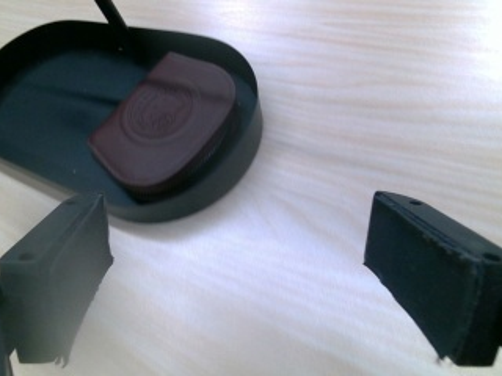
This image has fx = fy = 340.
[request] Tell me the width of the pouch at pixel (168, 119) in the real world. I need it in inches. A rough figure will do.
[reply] Approx. 4 in
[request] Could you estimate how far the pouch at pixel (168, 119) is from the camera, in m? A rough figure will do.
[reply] Approx. 0.24 m
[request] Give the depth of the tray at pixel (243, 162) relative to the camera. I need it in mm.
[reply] Approx. 226 mm
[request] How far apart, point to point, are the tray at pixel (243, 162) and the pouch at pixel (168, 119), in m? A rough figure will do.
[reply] Approx. 0.06 m
